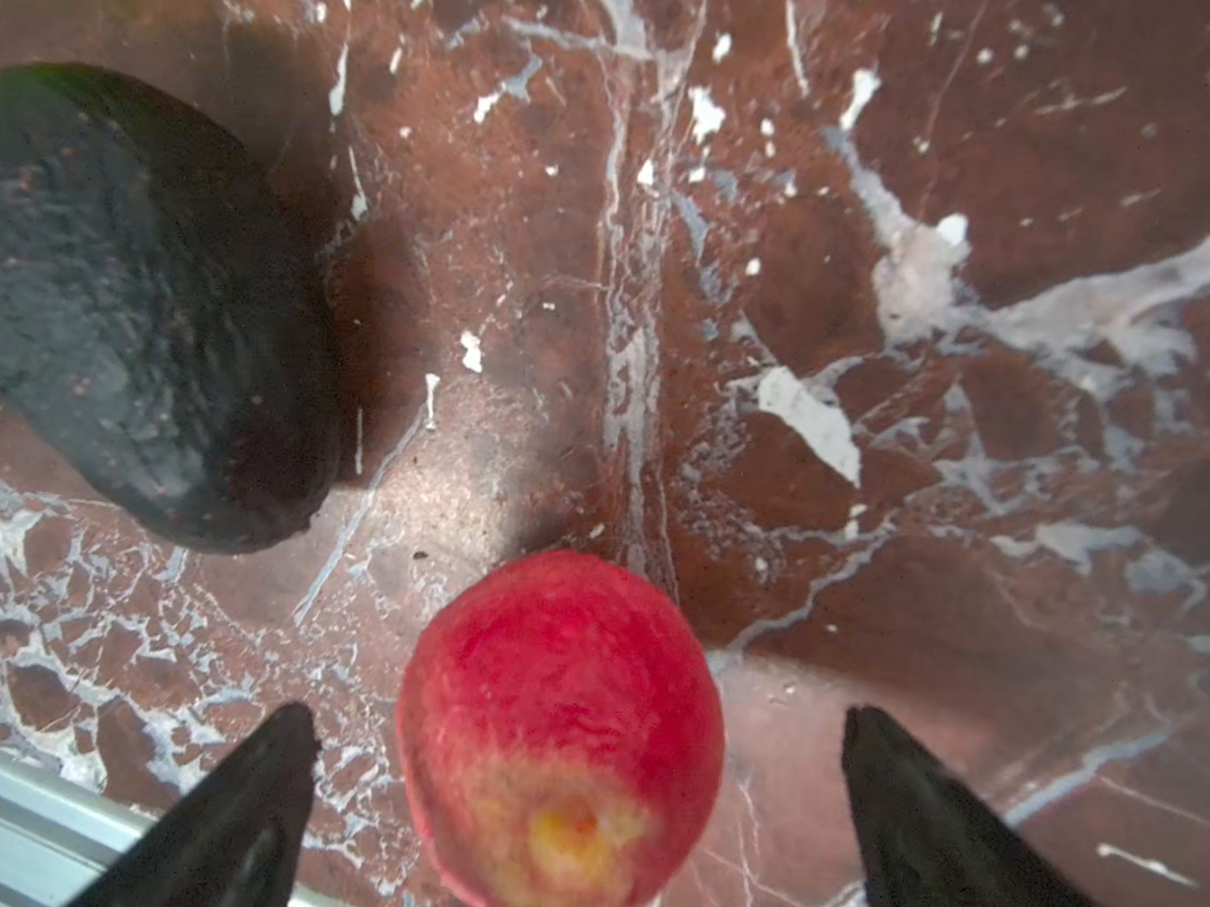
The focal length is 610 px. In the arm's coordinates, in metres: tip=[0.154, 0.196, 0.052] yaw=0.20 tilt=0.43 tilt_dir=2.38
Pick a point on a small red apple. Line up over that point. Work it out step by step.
Small red apple: at (560, 722)
Going straight down, the gripper lands at: (563, 733)
Offset right in the image ≈ 0.001 m
Offset up in the image ≈ 0.005 m
Image right, in the arm's axes = (cos(yaw), sin(yaw)) = (cos(0.20), sin(0.20)) = (0.980, 0.199)
Image up, in the arm's axes = (-sin(yaw), cos(yaw)) = (-0.199, 0.980)
Move = offset right × image right + offset up × image up = 0.001 × (0.980, 0.199) + 0.005 × (-0.199, 0.980) = (0.000, 0.005) m
Target = tip + move = (0.154, 0.196) + (0.000, 0.005) = (0.154, 0.201) m
Length of the move = √(0.000² + 0.005²) = 0.005 m
Lined up to begin with (within 0.02 m)? 0.005 < 0.02, so yes
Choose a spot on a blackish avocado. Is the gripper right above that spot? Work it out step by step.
Blackish avocado: at (110, 261)
Going straight down, the gripper lands at: (563, 733)
Offset right in the image ≈ -0.070 m
Offset up in the image ≈ 0.068 m
Image right, in the arm's axes = (cos(yaw), sin(yaw)) = (cos(0.20), sin(0.20)) = (0.980, 0.199)
Image up, in the arm's axes = (-sin(yaw), cos(yaw)) = (-0.199, 0.980)
Move = offset right × image right + offset up × image up = -0.070 × (0.980, 0.199) + 0.068 × (-0.199, 0.980) = (-0.082, 0.053) m
Target = tip + move = (0.154, 0.196) + (-0.082, 0.053) = (0.072, 0.249) m
Length of the move = √((-0.082)² + 0.053²) = 0.098 m
Lined up (within 0.02 m)? 0.098 ≥ 0.02, so no
